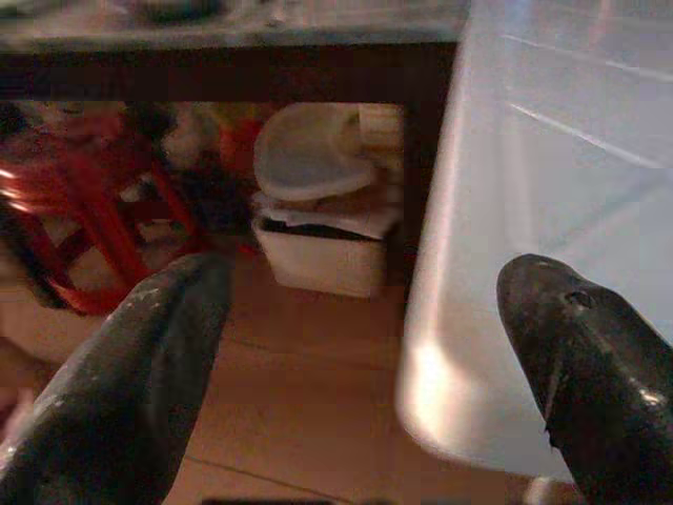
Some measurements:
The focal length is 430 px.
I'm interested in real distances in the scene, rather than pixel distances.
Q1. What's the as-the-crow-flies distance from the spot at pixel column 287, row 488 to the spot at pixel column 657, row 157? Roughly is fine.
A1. 76 centimetres

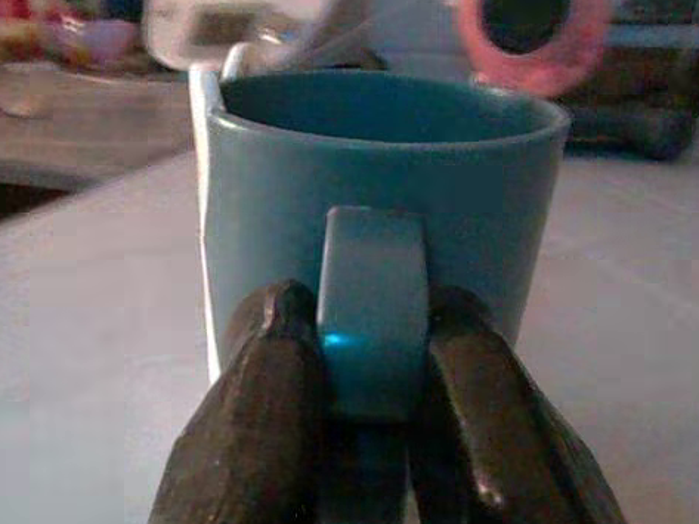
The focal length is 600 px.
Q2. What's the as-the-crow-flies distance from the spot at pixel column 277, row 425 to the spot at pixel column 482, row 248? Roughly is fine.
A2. 6 centimetres

